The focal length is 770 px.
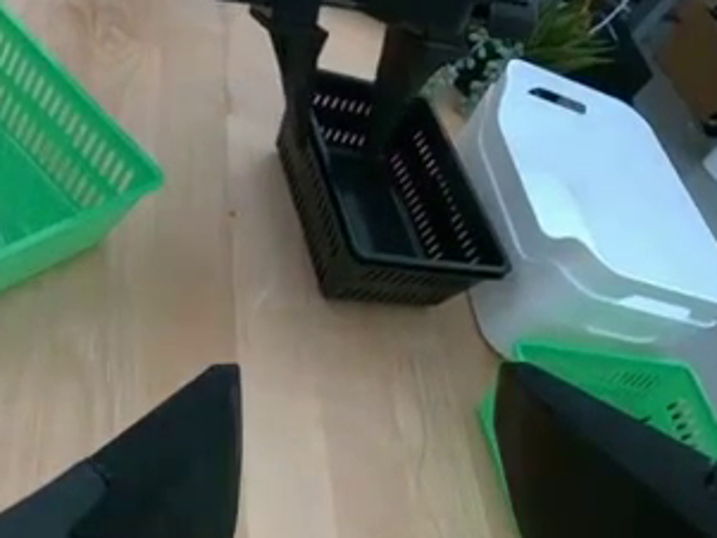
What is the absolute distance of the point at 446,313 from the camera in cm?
49.3

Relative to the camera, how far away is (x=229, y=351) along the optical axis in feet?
1.267

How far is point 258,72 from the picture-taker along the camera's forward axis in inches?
21.55

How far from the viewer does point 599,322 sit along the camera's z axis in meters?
0.463

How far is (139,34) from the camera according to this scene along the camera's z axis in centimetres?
50.4

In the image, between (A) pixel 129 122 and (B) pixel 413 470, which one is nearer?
(B) pixel 413 470

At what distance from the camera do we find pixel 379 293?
0.452 metres

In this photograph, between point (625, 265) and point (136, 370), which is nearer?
point (136, 370)

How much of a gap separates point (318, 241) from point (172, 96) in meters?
0.139

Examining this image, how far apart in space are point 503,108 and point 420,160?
0.064 meters

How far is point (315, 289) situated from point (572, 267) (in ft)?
0.472

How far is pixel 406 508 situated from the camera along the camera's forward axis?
38.5cm

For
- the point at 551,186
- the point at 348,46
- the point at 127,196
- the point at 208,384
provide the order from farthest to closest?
the point at 348,46, the point at 551,186, the point at 127,196, the point at 208,384

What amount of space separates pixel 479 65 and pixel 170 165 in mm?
304

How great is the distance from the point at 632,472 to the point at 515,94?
0.480m

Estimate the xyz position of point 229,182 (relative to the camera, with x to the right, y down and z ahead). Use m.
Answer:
(-0.078, -0.052, 0.463)

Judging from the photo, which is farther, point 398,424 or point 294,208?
point 294,208

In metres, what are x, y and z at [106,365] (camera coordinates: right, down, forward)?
(-0.115, 0.044, 0.343)

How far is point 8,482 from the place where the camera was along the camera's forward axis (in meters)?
0.290

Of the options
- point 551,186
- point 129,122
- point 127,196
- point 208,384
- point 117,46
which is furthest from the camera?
point 551,186

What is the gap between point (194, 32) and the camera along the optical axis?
53.8 cm

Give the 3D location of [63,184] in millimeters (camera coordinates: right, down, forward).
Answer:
(-151, -43, 385)

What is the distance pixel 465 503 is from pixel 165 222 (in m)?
0.217
